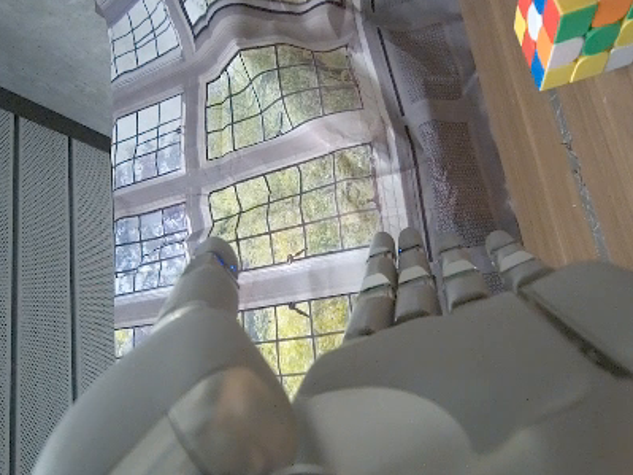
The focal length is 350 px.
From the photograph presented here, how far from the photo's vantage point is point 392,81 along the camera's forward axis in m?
0.630

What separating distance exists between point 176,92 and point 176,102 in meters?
0.024

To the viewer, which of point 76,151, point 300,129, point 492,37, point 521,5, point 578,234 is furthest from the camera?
point 76,151

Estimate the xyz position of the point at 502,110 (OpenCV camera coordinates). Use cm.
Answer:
(28.0, -17.6, 50.3)

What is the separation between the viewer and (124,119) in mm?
889

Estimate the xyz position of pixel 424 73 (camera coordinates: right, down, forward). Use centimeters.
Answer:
(19.6, -27.0, 61.7)

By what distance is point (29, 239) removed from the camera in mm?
1394

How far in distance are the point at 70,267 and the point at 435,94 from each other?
59.38 inches

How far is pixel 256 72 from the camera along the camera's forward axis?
2.230ft

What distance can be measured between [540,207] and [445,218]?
146 mm

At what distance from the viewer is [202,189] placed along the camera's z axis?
0.751 meters

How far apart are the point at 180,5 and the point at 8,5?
0.693 metres

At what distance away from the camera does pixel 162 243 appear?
0.787m

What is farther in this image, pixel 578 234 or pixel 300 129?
pixel 300 129

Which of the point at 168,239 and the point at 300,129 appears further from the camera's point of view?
the point at 168,239

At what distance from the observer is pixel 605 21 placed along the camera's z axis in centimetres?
17.3

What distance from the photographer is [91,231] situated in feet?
5.317

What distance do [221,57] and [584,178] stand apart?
68.7 centimetres

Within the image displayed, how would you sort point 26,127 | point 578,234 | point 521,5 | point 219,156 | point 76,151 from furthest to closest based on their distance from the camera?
point 76,151
point 26,127
point 219,156
point 578,234
point 521,5

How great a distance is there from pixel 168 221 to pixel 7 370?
0.906 m

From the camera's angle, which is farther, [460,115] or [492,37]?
[460,115]

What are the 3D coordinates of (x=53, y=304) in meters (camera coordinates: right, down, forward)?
(-0.950, 0.224, 1.409)

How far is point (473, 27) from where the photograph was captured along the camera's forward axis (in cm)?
57.0
